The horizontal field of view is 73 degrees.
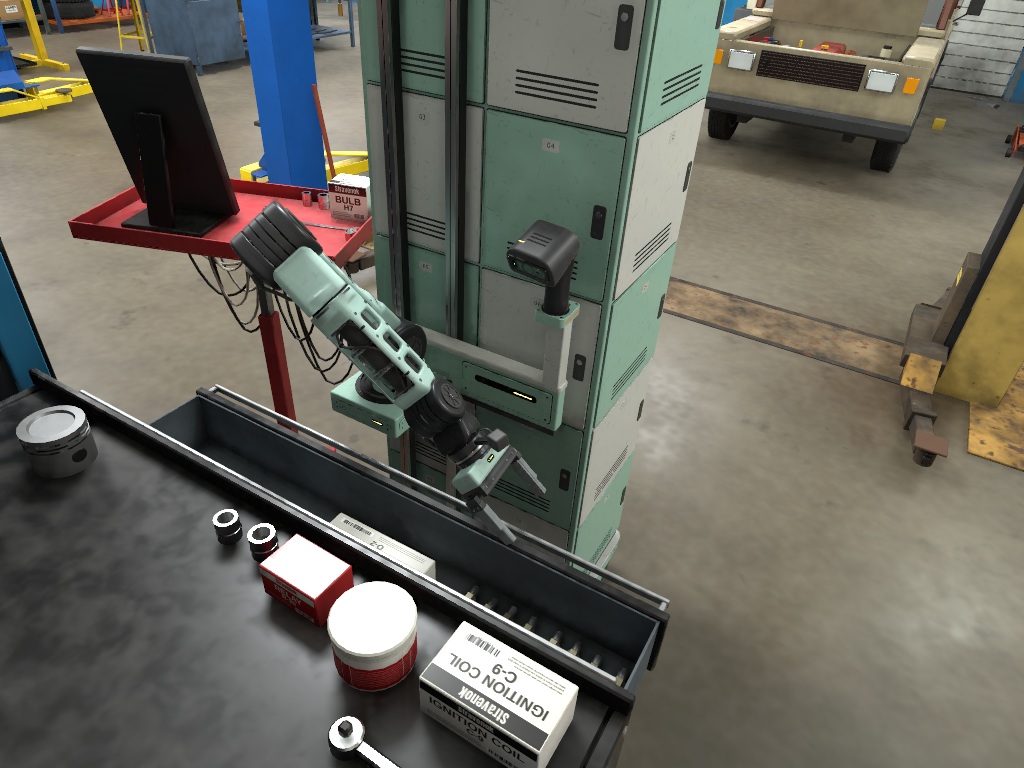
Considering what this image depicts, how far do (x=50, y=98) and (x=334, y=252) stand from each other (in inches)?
227.74

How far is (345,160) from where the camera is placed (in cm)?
479.3

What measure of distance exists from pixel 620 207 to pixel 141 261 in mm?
3332

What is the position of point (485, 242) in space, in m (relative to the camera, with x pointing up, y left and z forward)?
(0.272, 0.051, 1.331)

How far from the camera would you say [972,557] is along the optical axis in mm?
2279

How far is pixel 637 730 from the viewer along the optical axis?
5.724ft

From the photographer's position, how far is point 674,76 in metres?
1.142

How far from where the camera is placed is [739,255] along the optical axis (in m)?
4.151

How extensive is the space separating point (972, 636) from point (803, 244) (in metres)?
2.859

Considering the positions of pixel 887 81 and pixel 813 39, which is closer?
pixel 887 81

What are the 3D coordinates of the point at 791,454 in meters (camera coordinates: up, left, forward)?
(-0.271, -1.073, 2.660)

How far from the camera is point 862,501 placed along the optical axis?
2468 millimetres

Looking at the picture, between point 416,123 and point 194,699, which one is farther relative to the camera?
point 416,123

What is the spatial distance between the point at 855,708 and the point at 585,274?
1.425 meters

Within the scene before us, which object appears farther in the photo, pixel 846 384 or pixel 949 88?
pixel 949 88

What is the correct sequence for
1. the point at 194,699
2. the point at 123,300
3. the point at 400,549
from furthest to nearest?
1. the point at 123,300
2. the point at 400,549
3. the point at 194,699

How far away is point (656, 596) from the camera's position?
105.9 cm

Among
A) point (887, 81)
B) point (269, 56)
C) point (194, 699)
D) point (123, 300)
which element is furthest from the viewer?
point (887, 81)

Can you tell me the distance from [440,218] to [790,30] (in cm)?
593.1

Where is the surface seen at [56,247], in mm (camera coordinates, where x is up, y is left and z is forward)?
(741, 2472, 3760)

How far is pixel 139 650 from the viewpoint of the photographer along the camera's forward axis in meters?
0.764

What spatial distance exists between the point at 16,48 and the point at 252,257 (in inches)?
358.99

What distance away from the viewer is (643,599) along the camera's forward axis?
2072 millimetres
